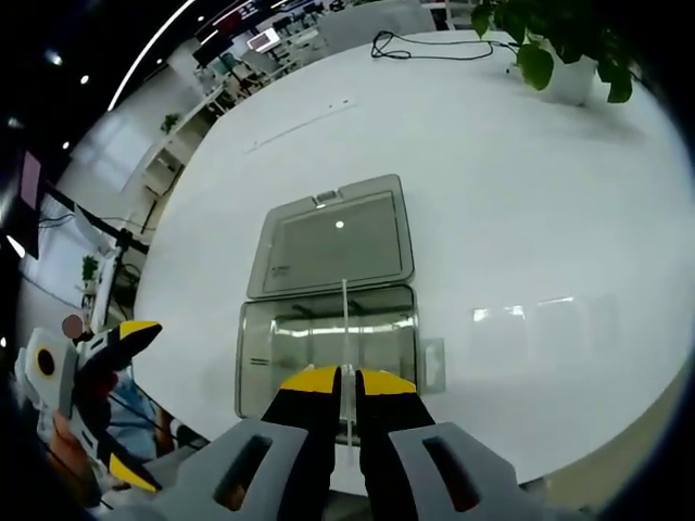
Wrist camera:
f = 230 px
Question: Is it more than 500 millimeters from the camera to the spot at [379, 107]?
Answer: No

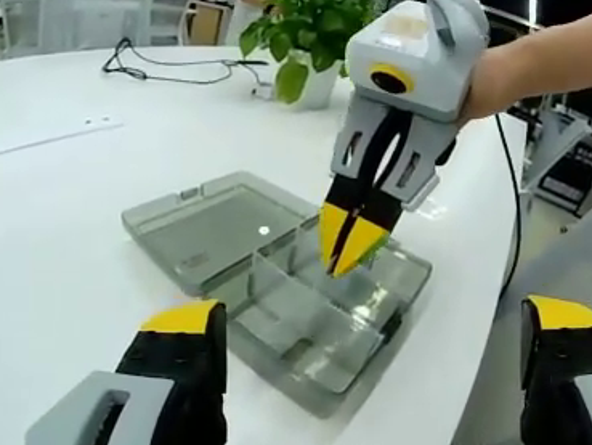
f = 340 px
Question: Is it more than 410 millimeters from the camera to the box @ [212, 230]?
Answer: No

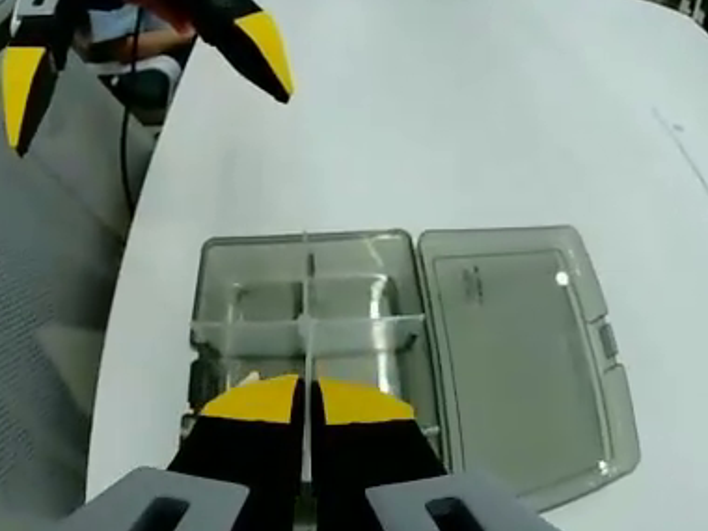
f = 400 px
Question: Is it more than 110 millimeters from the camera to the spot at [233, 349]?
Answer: Yes

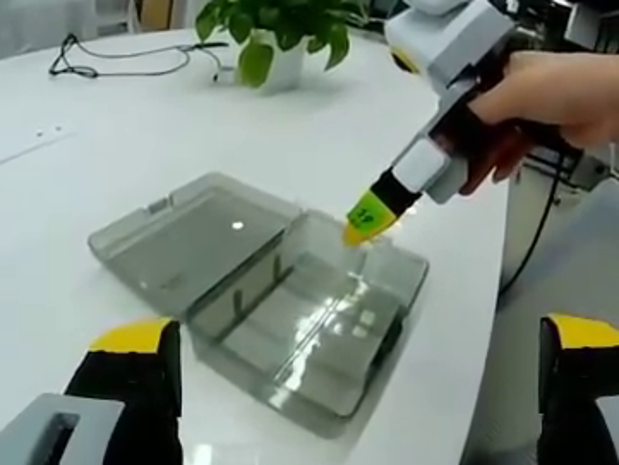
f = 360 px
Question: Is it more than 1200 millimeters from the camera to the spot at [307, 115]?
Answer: No

